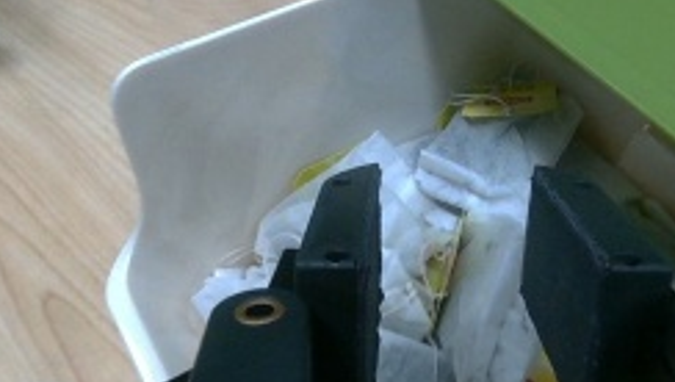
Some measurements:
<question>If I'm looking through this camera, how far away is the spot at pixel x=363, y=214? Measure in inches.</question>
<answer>approx. 3.4 in</answer>
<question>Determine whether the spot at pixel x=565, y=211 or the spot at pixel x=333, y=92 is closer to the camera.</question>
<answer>the spot at pixel x=565, y=211</answer>
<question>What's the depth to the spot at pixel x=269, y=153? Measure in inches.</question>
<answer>approx. 6.9 in</answer>
